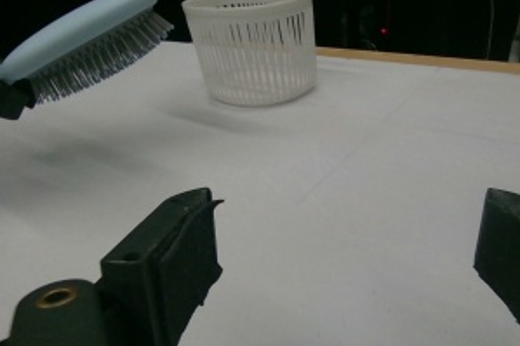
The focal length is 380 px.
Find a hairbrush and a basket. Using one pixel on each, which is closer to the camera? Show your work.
Hairbrush: pixel (91, 47), depth ≈ 26.6 cm
Basket: pixel (253, 47), depth ≈ 34.4 cm
Depths: 26.6 < 34.4
Closer to the camera: hairbrush
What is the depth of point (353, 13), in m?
1.833
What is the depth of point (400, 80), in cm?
40.7
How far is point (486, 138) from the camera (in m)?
0.290
